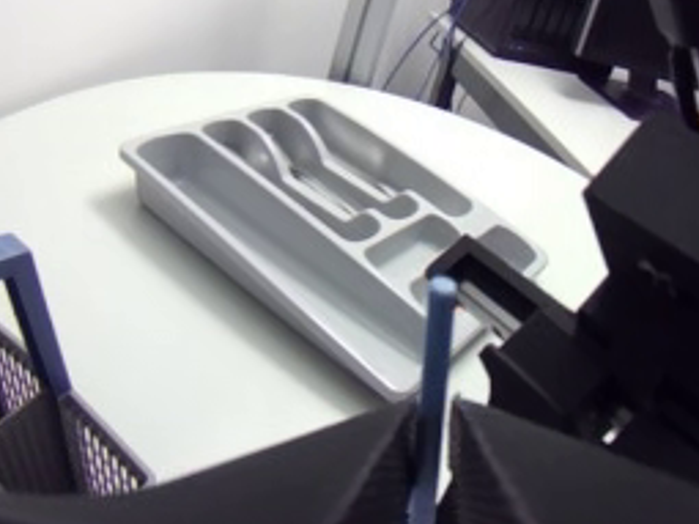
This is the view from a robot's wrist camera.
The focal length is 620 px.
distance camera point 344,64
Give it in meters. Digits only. 0.977
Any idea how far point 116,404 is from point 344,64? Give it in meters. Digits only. 0.720
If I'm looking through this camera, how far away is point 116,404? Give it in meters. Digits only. 0.413
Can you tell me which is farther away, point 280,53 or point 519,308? point 280,53
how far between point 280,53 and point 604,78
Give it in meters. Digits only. 0.784
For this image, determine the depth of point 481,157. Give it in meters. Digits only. 0.867
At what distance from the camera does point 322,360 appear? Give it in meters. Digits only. 0.494
